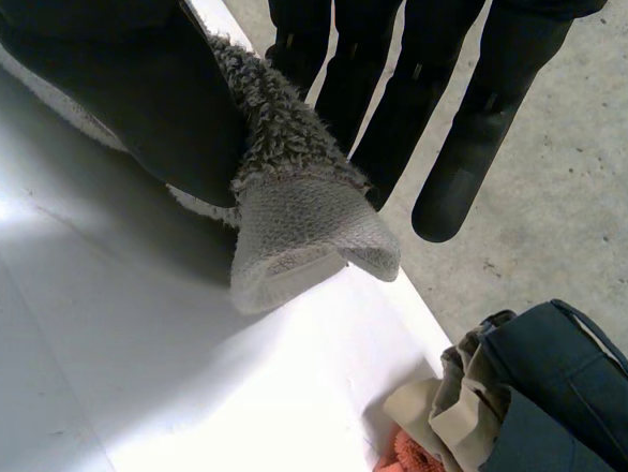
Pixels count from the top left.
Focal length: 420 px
Could you estimate how far the point at [627, 281] is from the camera? 54.8 cm
I want to know how far the point at [204, 418] is from the camera. 17.7 cm
What depth would a depth sensor at the camera report for the point at [597, 211]? 55.1 cm
Depth estimate for the point at [561, 260], please. 57.2 cm
